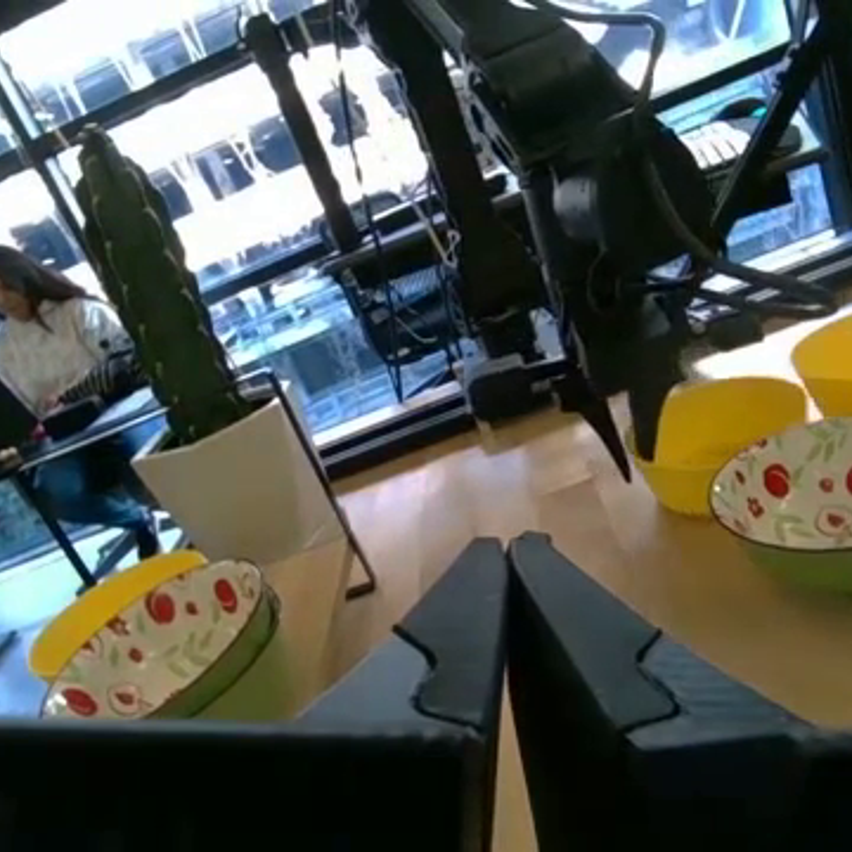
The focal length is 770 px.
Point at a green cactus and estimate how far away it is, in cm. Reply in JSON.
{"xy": [150, 282], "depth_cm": 56.0}
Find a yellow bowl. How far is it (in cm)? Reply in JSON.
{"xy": [727, 412], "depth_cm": 50.8}
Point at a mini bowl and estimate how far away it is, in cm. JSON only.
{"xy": [838, 498], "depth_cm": 39.9}
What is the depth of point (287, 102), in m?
1.255
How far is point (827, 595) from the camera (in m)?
0.378
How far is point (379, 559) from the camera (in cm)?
59.7
